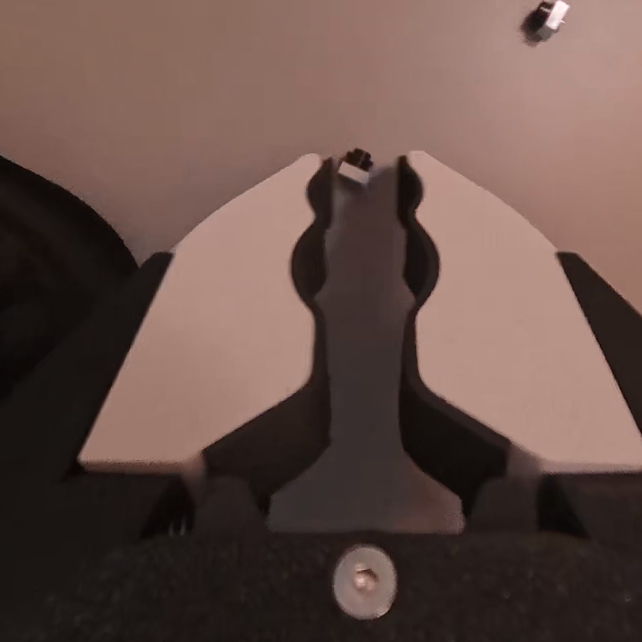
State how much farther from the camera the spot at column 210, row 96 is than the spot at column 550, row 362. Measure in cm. 6.7 centimetres
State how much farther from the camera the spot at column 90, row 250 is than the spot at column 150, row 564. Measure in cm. 8.4 centimetres
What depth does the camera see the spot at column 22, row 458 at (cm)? 7.2 centimetres
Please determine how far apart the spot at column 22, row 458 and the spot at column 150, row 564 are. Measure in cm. 2.4 centimetres
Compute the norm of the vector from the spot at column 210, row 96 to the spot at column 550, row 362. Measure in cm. 11.3 centimetres
